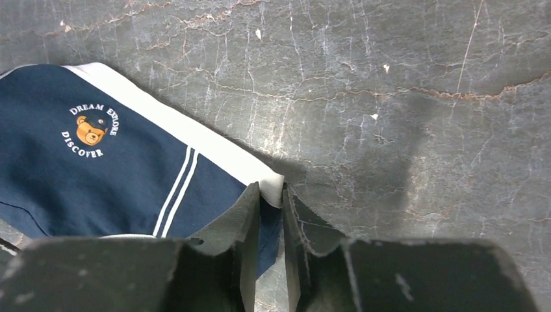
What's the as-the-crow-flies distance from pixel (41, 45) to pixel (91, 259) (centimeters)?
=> 27.7 cm
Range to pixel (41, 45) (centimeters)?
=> 22.7 cm
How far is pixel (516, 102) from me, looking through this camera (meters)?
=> 0.121 m
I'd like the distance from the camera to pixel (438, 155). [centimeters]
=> 13.4 cm
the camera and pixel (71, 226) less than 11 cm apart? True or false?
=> False
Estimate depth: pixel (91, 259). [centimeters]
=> 3.3 cm
